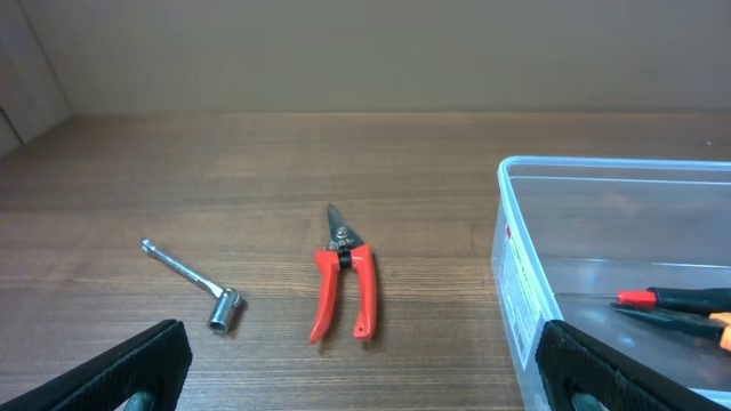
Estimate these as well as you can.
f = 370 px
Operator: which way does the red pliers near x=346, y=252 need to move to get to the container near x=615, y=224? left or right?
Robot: Right.
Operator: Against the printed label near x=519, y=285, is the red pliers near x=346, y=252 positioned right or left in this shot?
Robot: Left.
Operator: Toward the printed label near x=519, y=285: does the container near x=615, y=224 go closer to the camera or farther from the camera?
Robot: Closer.
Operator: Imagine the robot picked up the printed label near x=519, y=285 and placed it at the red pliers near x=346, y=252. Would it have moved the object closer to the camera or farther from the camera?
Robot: Farther.
